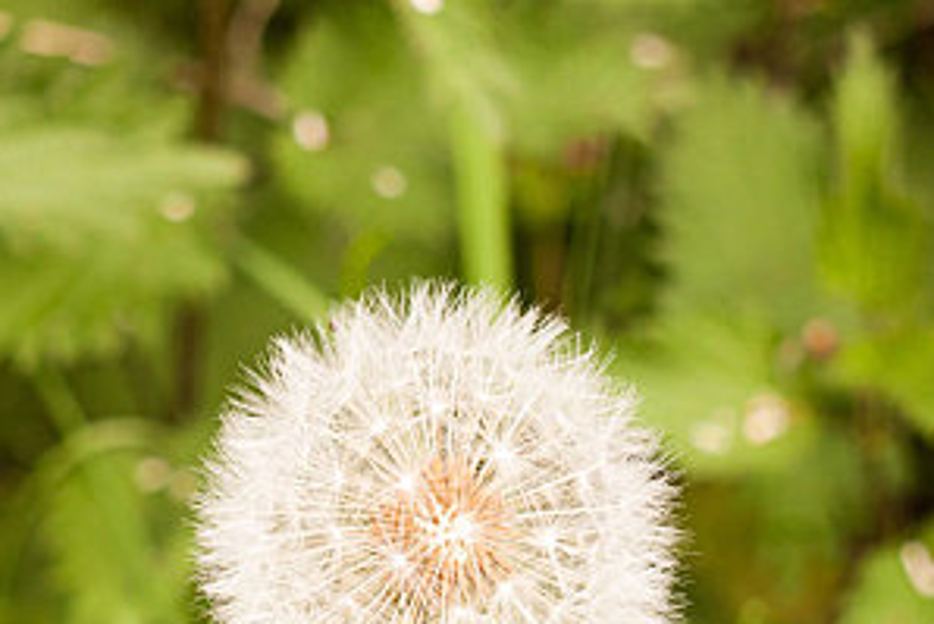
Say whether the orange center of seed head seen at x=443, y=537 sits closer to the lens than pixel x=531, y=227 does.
yes

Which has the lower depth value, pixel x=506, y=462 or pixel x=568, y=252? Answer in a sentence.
Pixel x=506, y=462 is closer.

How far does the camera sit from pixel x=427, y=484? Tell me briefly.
193 millimetres or so.

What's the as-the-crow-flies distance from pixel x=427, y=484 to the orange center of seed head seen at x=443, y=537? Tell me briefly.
Around 5 millimetres.

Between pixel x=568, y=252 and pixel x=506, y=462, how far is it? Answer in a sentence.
It comes to 132 millimetres.

